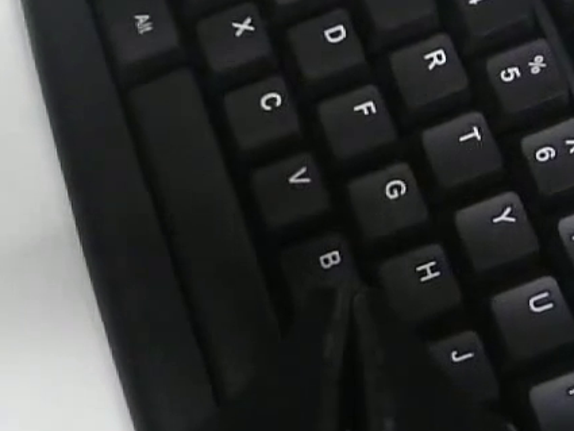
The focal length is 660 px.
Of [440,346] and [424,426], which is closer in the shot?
[424,426]

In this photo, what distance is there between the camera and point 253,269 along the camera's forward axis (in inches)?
5.64

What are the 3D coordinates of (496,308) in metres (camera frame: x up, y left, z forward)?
(-0.019, -0.043, 0.133)

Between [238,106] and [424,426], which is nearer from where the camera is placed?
[424,426]

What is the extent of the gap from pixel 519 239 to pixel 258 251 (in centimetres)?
5.5

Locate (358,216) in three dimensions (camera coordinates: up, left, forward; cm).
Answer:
(0.0, -1.5, 14.1)

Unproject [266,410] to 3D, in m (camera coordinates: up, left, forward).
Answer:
(-0.022, 0.002, 0.076)

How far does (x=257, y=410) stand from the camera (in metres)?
0.077

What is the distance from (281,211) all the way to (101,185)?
4.2cm

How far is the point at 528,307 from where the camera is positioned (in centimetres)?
13.3

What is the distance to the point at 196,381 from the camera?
0.472ft

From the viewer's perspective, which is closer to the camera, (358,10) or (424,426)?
(424,426)

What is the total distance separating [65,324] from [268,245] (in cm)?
5.5

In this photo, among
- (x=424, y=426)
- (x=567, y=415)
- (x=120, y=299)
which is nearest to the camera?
(x=424, y=426)

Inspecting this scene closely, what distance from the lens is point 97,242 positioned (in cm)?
15.4

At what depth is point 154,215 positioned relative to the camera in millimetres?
150

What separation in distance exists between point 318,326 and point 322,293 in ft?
0.047

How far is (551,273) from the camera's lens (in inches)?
5.31

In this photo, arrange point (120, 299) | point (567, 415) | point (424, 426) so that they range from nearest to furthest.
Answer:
point (424, 426)
point (567, 415)
point (120, 299)

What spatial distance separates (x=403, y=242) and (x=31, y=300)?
0.293ft

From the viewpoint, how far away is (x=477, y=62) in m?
0.143

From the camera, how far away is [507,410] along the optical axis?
13.2 centimetres

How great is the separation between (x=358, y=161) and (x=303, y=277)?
0.028 m
